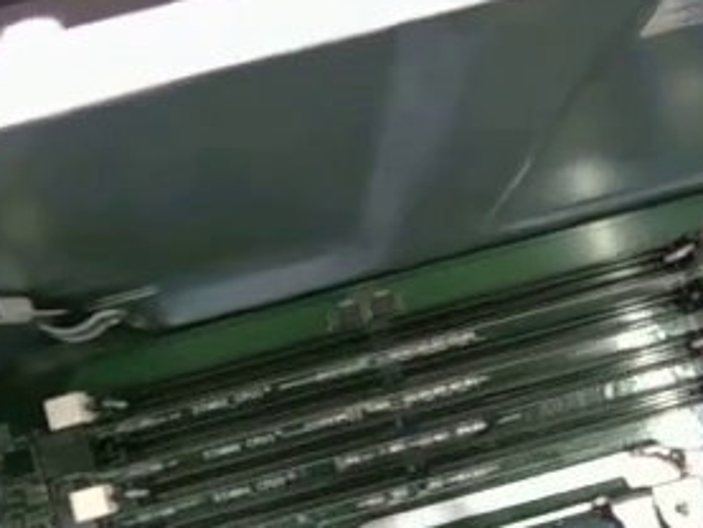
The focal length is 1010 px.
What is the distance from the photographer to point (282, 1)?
3.38 inches

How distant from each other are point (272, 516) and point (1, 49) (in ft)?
0.508

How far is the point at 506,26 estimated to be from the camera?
0.122 meters

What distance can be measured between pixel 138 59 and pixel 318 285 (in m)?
0.145

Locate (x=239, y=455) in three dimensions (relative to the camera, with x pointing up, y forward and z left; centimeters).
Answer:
(-4.3, 22.1, 2.5)

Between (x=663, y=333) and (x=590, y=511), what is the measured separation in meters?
0.044

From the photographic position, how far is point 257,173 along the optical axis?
152mm

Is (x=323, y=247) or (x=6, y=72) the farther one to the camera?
(x=323, y=247)

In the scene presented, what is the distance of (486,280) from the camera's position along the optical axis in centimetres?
23.3

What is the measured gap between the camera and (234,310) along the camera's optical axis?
0.729ft

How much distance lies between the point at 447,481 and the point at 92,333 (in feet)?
0.277

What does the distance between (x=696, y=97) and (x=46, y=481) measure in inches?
5.99

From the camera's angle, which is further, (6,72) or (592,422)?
(592,422)

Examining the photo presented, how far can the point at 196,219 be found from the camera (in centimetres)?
16.5

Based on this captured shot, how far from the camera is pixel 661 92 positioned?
6.47 inches

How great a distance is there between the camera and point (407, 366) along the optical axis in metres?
0.228

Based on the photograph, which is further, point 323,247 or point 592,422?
point 592,422

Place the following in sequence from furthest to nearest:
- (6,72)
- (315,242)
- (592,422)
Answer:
(592,422) > (315,242) > (6,72)

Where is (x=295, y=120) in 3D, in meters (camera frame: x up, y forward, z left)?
(0.018, 0.134, 0.007)

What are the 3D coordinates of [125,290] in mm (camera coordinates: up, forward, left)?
(-5, 201, 45)

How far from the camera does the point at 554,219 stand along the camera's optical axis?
0.757 ft

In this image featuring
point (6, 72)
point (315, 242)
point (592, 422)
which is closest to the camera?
point (6, 72)

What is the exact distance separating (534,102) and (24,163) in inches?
2.86
